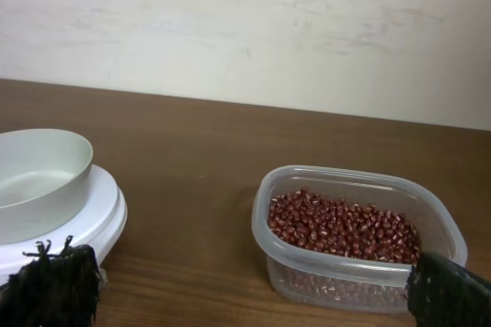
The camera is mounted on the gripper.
Q1. My fingers vs the bowl near (14,185): how far apart, left to right, in centimetres? Tell me briefly.
A1. Close to 23.4 cm to the left.

Q2. if the hand moves 36 cm straight ahead, does it still fall short of the bowl near (14,185)
(yes/no)
A2. no

